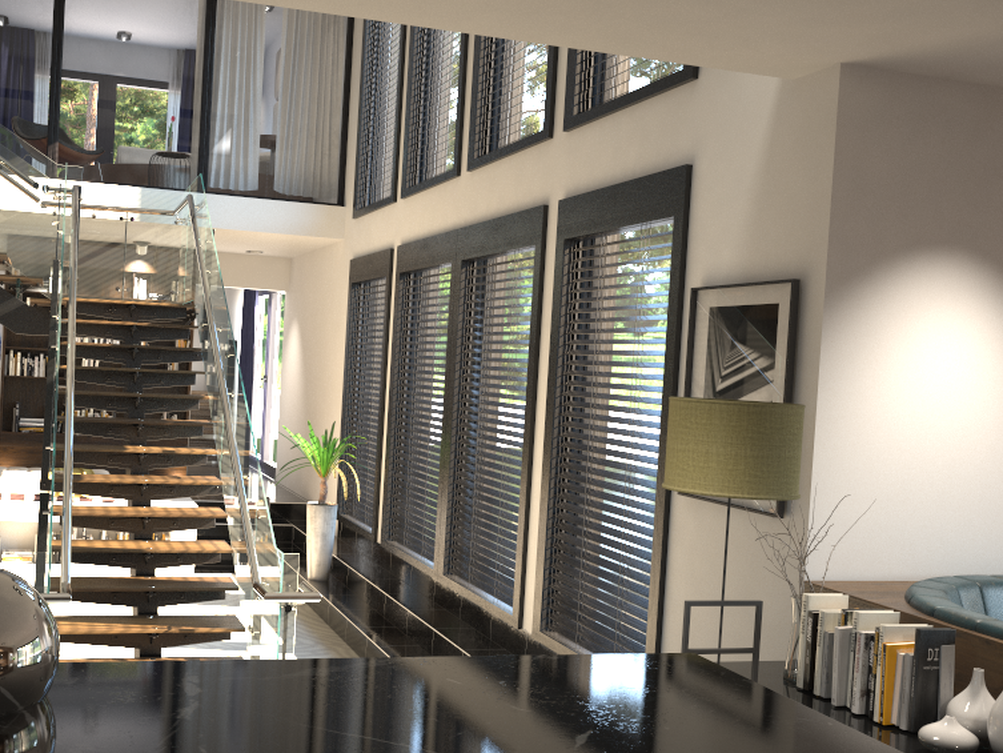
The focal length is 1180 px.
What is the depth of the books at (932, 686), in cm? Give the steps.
Opposite edges: (924, 626), (917, 731)
Physical size ≈ 31.2 cm
Size in the image = √((924 - 917)² + (731 - 626)²) = 105 px
Distance = focal length × physical size / size in the image = 1180 × 31.2 / 105 = 350.6 cm
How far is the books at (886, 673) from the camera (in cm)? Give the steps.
Opposite edges: (912, 623), (873, 721)
Physical size ≈ 32.1 cm
Size in the image = √((912 - 873)² + (721 - 623)²) = 105 px
Distance = focal length × physical size / size in the image = 1180 × 32.1 / 105 = 360.7 cm
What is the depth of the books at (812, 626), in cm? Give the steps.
Opposite edges: (822, 591), (809, 691)
Physical size ≈ 33.8 cm
Size in the image = √((822 - 809)² + (691 - 591)²) = 101 px
Distance = focal length × physical size / size in the image = 1180 × 33.8 / 101 = 394.9 cm
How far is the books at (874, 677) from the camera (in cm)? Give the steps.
Opposite edges: (877, 625), (870, 717)
Physical size ≈ 28.4 cm
Size in the image = √((877 - 870)² + (717 - 625)²) = 92 px
Distance = focal length × physical size / size in the image = 1180 × 28.4 / 92 = 364.3 cm
